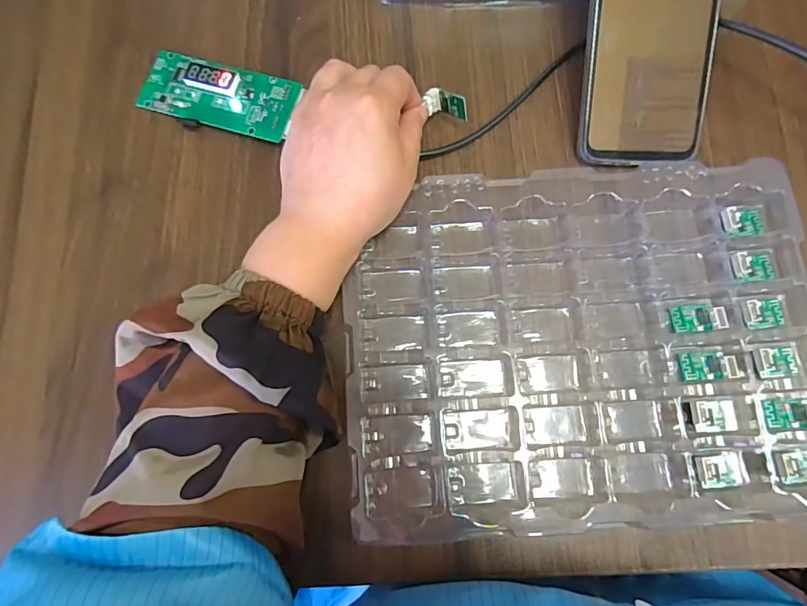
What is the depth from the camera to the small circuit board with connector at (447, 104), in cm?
30.2
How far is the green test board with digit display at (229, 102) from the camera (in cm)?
31.2
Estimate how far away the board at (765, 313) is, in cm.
28.3
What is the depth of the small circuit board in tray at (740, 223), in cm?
29.5
